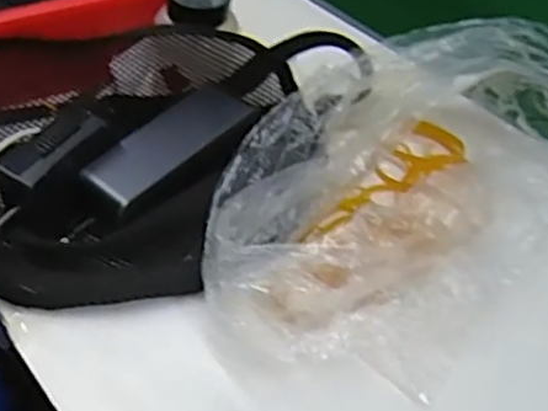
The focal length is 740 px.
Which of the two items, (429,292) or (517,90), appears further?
(517,90)

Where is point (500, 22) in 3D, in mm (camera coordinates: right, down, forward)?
(135, -111, 469)

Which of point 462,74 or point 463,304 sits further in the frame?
point 462,74

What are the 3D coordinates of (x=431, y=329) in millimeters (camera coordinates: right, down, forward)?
(83, 66, 415)

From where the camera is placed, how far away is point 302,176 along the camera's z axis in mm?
457

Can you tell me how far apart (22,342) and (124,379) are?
0.070 metres

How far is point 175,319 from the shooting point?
1.408 feet

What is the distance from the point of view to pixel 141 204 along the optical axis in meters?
0.443

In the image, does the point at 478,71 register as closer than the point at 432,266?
No

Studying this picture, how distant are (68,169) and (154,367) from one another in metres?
0.132

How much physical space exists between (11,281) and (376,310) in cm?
21.7

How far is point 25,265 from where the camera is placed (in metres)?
0.439

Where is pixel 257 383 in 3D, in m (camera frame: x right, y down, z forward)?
(-0.010, 0.098, 0.412)

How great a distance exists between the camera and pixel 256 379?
41.3cm

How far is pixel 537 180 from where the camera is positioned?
17.82 inches

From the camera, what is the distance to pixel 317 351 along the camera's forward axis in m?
0.394

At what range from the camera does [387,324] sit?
16.19 inches

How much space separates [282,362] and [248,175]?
12.0cm

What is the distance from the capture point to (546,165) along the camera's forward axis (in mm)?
457

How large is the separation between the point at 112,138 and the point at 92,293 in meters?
0.099

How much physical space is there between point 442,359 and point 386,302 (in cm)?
4.5
